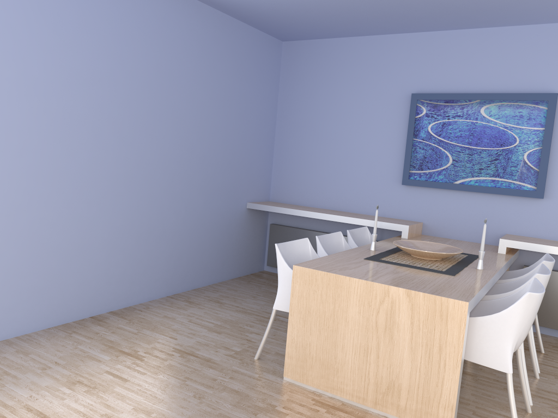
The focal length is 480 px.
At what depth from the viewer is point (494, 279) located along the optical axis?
3.11 m

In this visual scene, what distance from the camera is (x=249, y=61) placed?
16.7 ft

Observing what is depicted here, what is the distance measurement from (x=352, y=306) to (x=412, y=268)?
0.61 m

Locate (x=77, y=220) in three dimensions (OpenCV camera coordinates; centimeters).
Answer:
(-149, 8, 356)

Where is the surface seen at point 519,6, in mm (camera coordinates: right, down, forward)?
(1901, -1599, 3818)

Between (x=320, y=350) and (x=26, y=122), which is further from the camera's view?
(x=26, y=122)

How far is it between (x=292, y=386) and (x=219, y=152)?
2.64 metres

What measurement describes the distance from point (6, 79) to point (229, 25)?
2336 millimetres

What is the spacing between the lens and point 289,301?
310 cm

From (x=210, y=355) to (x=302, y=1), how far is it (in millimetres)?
2970

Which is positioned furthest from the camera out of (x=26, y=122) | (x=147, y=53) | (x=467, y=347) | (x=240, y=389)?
(x=147, y=53)

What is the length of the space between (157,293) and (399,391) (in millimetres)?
2497

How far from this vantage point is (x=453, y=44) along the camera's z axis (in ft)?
15.0

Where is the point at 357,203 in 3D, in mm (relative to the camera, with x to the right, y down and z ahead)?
(836, -55, 5167)

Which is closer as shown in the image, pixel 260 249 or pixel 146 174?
pixel 146 174

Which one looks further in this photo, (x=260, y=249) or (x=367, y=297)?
(x=260, y=249)

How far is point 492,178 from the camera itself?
4.39 m

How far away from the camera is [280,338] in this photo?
11.9 feet

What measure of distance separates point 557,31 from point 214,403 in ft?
13.3

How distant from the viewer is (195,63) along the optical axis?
440 centimetres

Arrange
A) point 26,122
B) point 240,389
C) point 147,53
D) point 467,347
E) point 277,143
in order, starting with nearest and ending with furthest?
point 467,347 → point 240,389 → point 26,122 → point 147,53 → point 277,143

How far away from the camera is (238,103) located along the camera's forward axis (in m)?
5.02

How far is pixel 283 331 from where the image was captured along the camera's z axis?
3.81 metres
